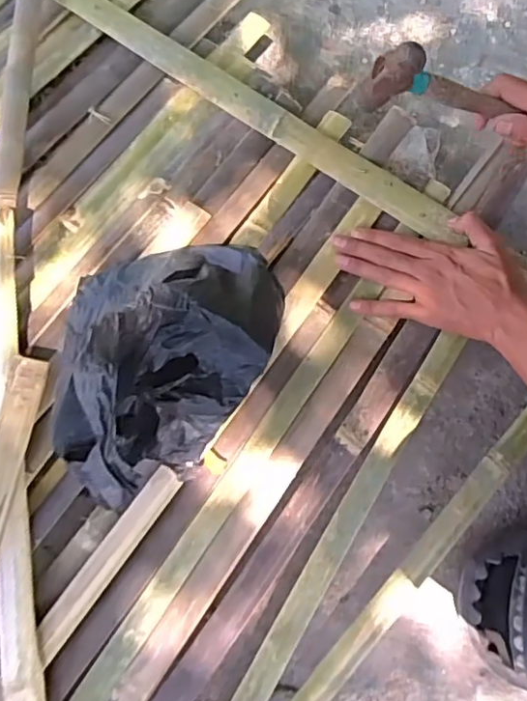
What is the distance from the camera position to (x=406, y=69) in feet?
1.111

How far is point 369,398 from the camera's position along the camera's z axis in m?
0.553

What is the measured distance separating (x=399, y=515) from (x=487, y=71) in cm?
55.9

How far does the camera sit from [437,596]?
1.951 ft

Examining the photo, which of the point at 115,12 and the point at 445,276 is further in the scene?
the point at 115,12

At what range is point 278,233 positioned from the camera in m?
0.580

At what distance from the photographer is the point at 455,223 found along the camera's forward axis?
1.692ft

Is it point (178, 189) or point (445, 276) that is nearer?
point (445, 276)

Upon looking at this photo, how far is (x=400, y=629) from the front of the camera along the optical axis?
1.958ft

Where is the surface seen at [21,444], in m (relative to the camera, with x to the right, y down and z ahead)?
(-0.201, 0.070, 0.595)

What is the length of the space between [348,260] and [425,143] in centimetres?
18.2

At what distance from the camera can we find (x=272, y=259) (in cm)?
57.9

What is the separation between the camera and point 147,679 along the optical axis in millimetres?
583

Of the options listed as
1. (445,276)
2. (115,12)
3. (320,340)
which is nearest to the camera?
(445,276)

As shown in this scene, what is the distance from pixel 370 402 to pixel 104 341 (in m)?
0.246

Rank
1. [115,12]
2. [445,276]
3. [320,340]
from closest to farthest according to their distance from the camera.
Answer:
1. [445,276]
2. [320,340]
3. [115,12]

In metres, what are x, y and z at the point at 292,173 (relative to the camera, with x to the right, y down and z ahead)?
(0.036, -0.197, 0.584)

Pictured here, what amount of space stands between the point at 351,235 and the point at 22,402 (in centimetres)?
33.4

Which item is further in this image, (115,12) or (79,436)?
(115,12)

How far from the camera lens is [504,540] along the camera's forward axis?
0.561 metres

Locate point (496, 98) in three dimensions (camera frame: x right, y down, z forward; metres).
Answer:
(0.184, -0.200, 0.378)

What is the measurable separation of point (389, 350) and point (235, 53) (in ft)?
1.286

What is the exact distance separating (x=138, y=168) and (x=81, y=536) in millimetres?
361
